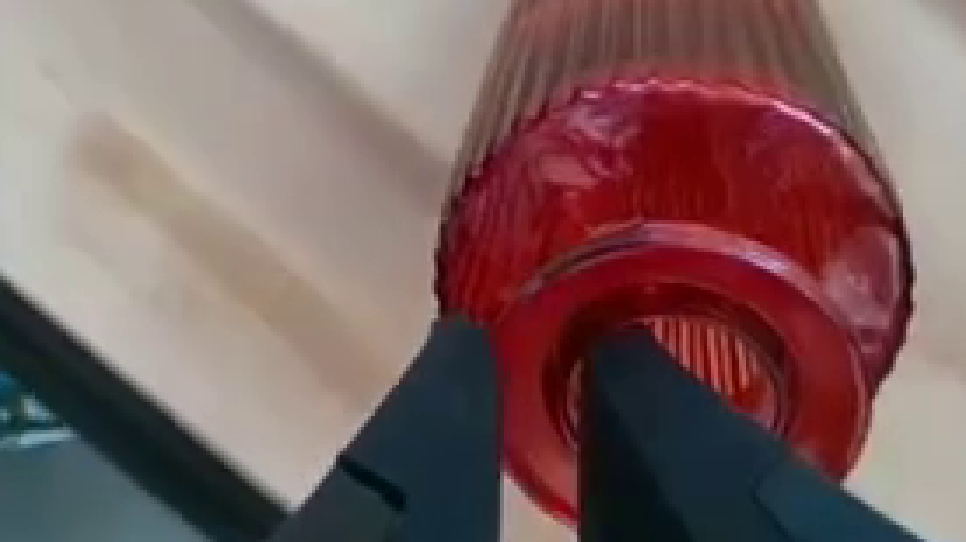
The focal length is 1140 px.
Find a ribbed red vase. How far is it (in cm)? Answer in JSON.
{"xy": [666, 204], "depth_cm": 11.5}
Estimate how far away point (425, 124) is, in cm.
25.1
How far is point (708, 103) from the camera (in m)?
0.115
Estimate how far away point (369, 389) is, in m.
0.270
